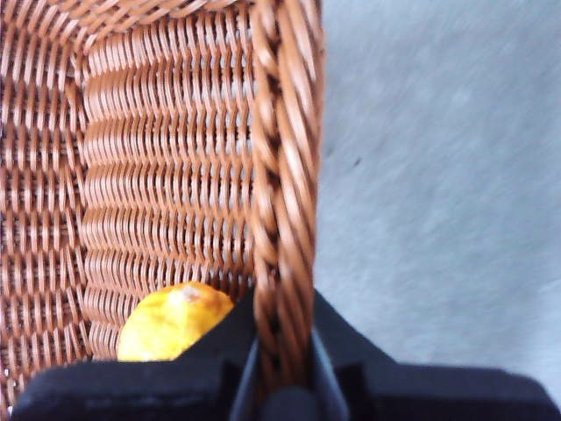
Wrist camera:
**is the yellow corn cob located at x=171, y=320 closer than 7 cm to the camera**
no

**Quick one: depth of the brown wicker basket located at x=167, y=158 (cm)?**
19.0

**depth check: the point at x=230, y=31 beyond the point at x=306, y=37?**
yes

**What's the distance from my viewpoint to the point at x=159, y=116 (cm)?**
19.3

**I'd like the distance from the camera to the point at x=78, y=73. In cm, please.**
22.4

**Of the point at x=214, y=213 and the point at x=472, y=39, which lies nearer to the camera?**
point at x=214, y=213

**how far is the brown wicker basket located at x=167, y=158 from the point at x=230, y=31 in real life
In cm, please.**
6.5

**the depth at the point at x=522, y=76 (cm)?**
26.9

